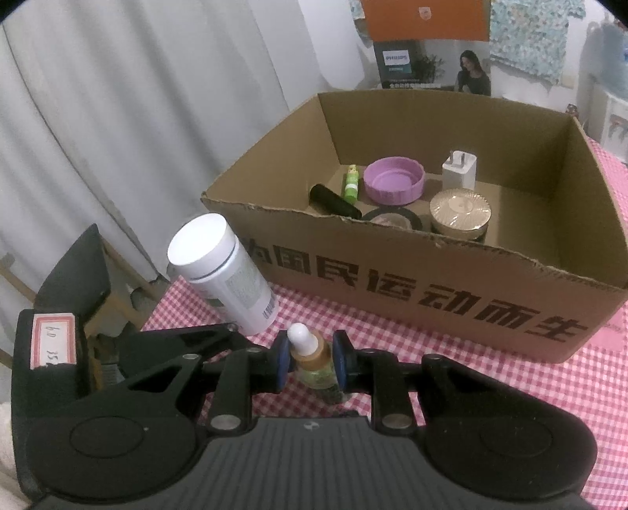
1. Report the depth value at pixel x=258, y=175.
27 centimetres
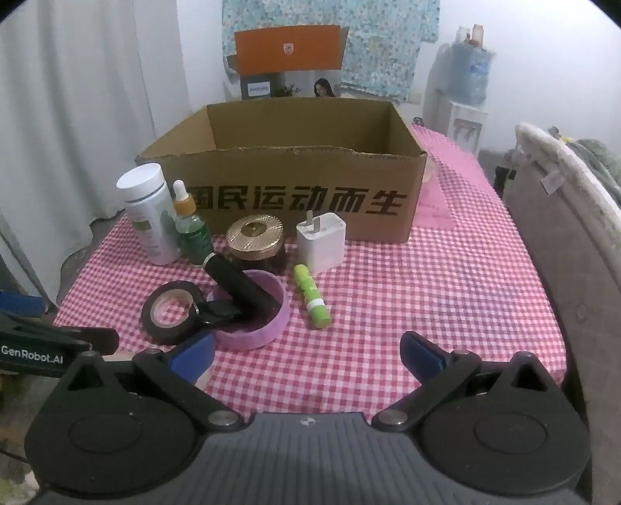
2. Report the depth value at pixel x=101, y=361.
7 centimetres
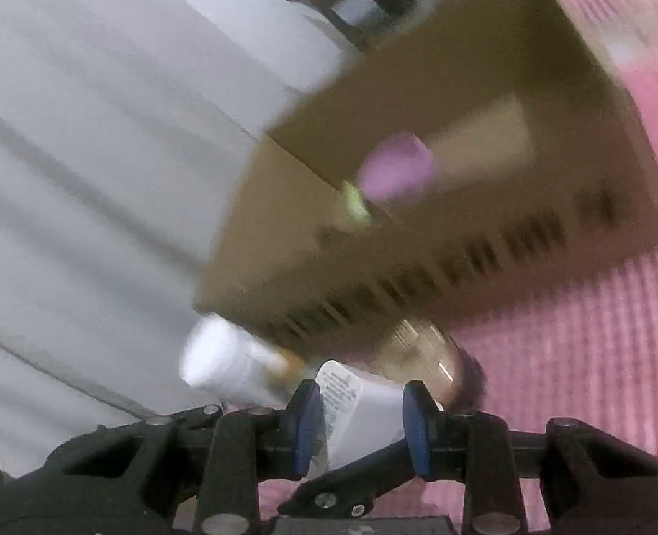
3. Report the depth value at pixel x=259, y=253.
39 centimetres
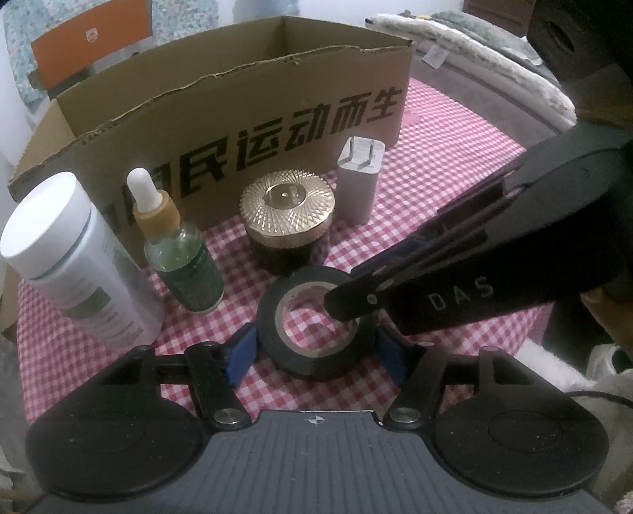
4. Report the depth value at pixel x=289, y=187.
17 centimetres
